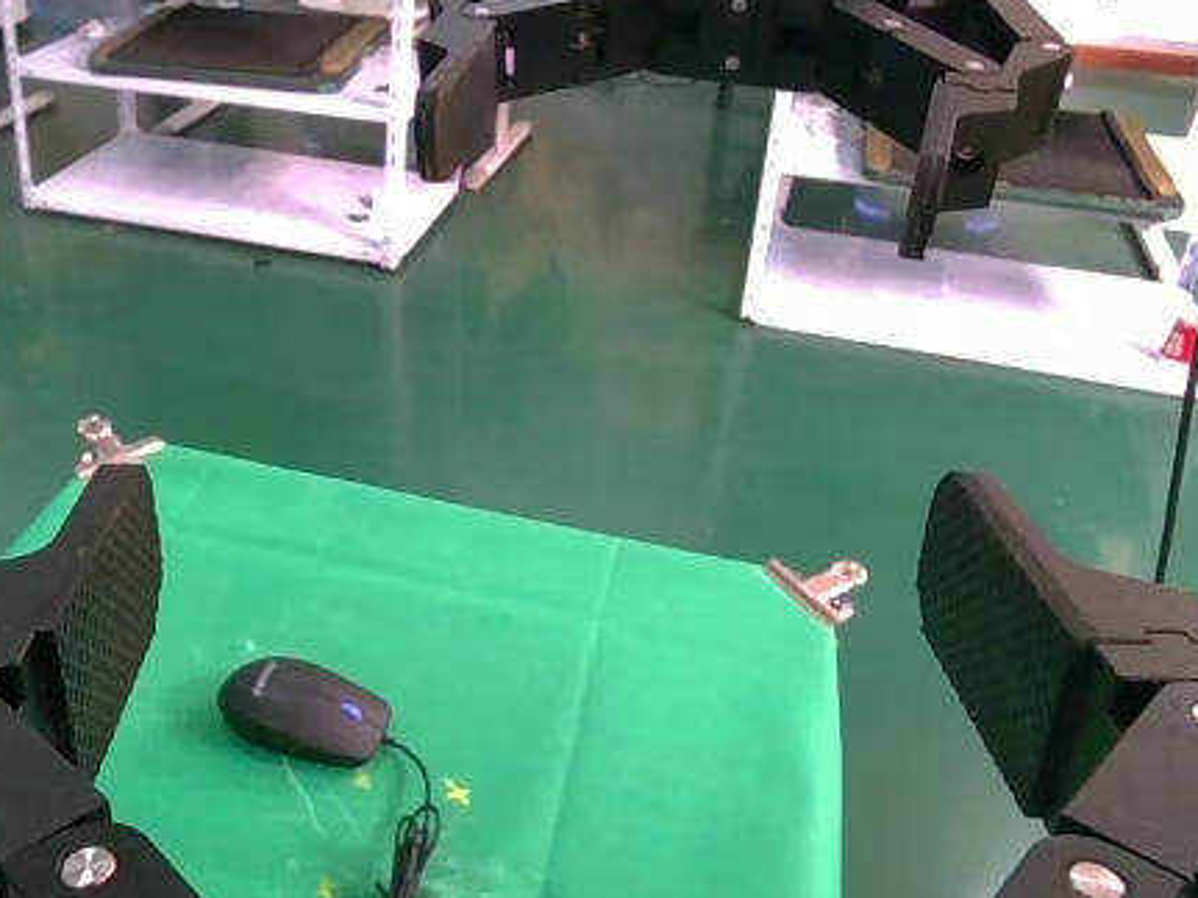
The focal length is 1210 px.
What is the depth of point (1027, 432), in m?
2.274
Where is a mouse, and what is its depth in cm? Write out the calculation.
Pixel: (296, 707)
Endpoints: (225, 684), (385, 738)
Apparent span = √((385 - 225)² + (738 - 684)²) = 169 px
True span ≈ 10.1 cm
Distance from the camera = focal length · true span / apparent span = 1210 · 10.1 / 169 = 72.3 cm
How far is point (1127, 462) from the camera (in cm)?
220.7
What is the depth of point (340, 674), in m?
0.783
